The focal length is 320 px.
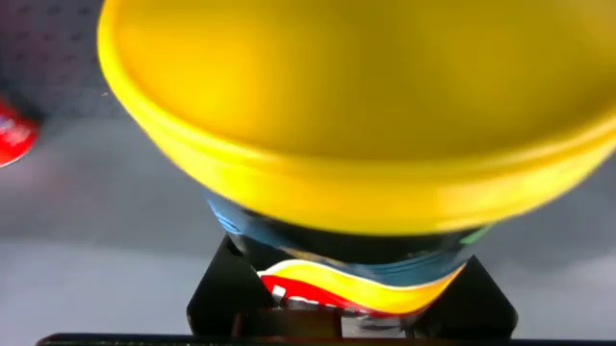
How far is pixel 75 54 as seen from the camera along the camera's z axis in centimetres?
31.1

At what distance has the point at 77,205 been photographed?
1.033 feet

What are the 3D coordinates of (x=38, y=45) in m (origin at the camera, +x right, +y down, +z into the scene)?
(-0.260, -0.124, 0.304)

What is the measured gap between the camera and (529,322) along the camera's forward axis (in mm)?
261

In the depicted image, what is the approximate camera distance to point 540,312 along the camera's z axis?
26.5 centimetres

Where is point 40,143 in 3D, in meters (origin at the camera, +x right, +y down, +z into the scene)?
(-0.302, -0.035, 0.355)

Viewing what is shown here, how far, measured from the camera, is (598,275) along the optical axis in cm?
28.2

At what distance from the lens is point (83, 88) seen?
345 millimetres

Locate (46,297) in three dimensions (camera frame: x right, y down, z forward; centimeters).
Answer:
(-22.3, 10.5, 26.9)

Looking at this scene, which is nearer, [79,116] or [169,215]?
[169,215]

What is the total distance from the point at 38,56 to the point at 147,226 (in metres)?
0.20

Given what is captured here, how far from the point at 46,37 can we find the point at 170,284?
25.8cm

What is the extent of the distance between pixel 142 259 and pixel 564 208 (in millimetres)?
404

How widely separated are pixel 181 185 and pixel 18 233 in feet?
0.50

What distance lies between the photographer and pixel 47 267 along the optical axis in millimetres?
283

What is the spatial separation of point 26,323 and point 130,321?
84mm

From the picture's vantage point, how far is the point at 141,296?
10.60 inches

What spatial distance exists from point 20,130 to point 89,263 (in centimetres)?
17.2

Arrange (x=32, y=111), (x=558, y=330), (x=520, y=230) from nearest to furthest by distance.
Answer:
(x=558, y=330) → (x=520, y=230) → (x=32, y=111)

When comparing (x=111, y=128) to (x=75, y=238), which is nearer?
(x=75, y=238)

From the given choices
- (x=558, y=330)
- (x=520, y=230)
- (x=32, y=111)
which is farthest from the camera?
(x=32, y=111)

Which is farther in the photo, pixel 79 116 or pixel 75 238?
pixel 79 116

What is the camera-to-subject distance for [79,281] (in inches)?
10.88
